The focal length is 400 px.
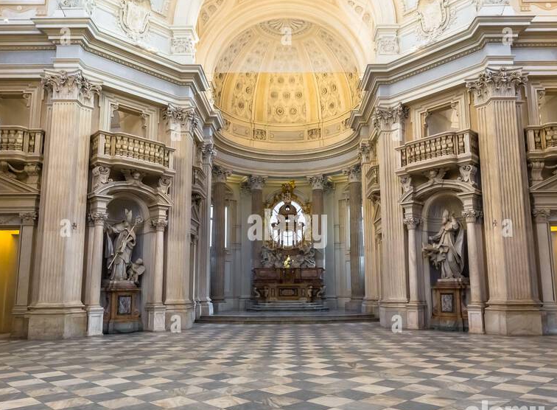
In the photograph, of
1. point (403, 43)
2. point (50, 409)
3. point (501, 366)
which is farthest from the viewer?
point (403, 43)

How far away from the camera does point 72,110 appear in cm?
1326

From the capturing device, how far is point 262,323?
15871 millimetres

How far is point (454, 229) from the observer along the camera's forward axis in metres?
13.4

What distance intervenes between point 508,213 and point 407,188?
11.4ft

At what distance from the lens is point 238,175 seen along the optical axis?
24.3 metres

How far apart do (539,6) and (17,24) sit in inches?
668

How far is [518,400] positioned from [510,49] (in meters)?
12.9

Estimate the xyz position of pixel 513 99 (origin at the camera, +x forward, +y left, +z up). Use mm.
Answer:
(13209, -7468, 3224)

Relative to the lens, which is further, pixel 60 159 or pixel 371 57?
pixel 371 57

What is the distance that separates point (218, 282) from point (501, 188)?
14.9 m

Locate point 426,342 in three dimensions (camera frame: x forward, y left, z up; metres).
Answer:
(9.50, -3.70, -3.44)

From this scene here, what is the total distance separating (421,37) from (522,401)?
14.7 meters

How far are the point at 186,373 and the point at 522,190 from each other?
11367 mm

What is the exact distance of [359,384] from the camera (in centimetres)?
502

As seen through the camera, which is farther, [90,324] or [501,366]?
[90,324]

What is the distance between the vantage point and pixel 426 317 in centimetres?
1352

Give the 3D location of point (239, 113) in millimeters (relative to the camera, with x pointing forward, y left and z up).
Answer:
(25428, 2352, 5322)

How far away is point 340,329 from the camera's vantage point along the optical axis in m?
13.0

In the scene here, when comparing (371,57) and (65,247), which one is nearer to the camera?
(65,247)

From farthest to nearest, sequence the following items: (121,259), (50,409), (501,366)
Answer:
(121,259), (501,366), (50,409)

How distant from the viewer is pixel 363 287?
836 inches

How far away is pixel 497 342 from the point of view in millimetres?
9254
